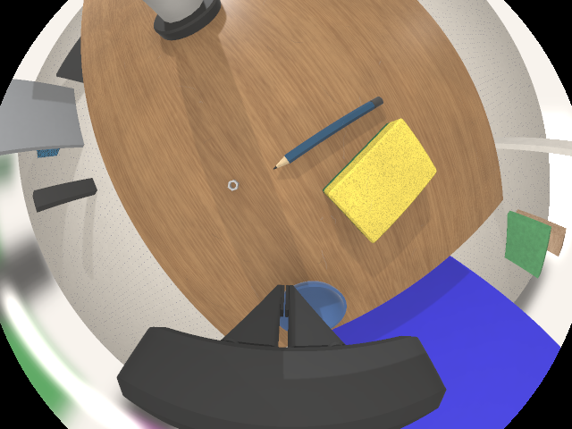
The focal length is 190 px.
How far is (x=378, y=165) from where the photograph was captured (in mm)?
148

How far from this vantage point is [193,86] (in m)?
0.15

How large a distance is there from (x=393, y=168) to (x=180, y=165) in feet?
0.69

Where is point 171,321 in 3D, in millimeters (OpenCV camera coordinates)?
(-1067, 992, 1349)

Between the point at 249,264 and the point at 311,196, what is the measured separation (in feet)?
0.33

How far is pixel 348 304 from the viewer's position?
0.22 meters

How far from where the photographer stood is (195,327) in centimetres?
135.1

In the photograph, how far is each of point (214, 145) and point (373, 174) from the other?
0.500ft

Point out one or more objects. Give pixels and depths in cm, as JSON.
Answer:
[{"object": "bowl", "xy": [320, 302], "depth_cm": 21.5}, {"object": "nut", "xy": [230, 185], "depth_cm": 18.0}, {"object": "pencil", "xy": [329, 131], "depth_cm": 16.1}, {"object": "sponge", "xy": [382, 180], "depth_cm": 15.2}]

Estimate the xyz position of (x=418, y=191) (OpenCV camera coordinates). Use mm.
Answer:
(129, -22, 153)

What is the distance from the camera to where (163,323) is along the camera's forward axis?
4.492 ft

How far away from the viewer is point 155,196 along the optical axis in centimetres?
18.6

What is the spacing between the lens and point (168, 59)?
14.2cm

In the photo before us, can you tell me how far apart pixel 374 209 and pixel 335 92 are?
0.398 ft

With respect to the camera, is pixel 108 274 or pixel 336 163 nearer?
pixel 336 163

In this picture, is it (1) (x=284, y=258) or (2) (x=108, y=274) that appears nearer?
(1) (x=284, y=258)

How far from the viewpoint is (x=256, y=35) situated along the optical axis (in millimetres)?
140
